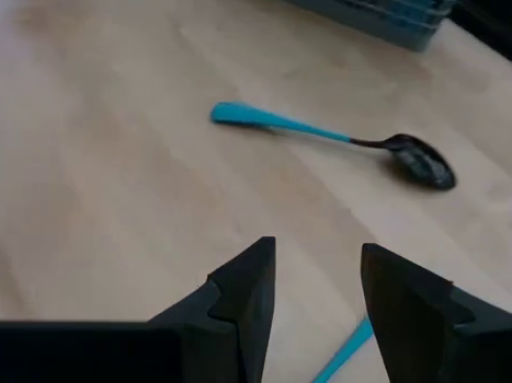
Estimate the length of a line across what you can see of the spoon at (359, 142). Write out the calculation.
Physical size ≈ 18.6 cm
Edge pixels: (224, 101), (453, 171)
Size in pixels = sqrt((453 - 224)^2 + (171 - 101)^2) = 239 px
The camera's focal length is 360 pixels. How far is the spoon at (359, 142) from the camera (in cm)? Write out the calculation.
Distance = focal length * physical size / size in pixels = 360 * 18.6 / 239 = 28.0 cm
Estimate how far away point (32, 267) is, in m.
0.192
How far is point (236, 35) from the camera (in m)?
0.338
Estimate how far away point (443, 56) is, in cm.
37.8
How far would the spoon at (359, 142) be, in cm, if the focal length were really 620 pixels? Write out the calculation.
Distance = focal length * physical size / size in pixels = 620 * 18.6 / 239 = 48.3 cm
